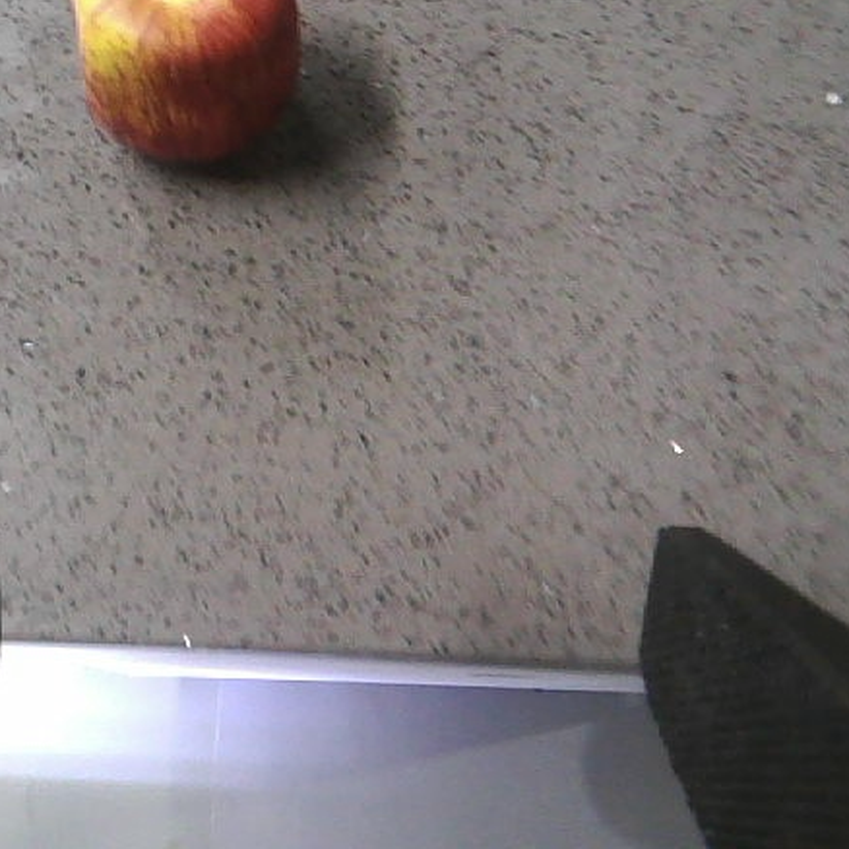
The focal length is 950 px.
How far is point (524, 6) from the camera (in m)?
0.345
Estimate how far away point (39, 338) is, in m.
0.293
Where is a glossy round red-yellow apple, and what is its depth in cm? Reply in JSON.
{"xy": [185, 6], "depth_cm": 26.1}
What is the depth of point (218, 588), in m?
0.264
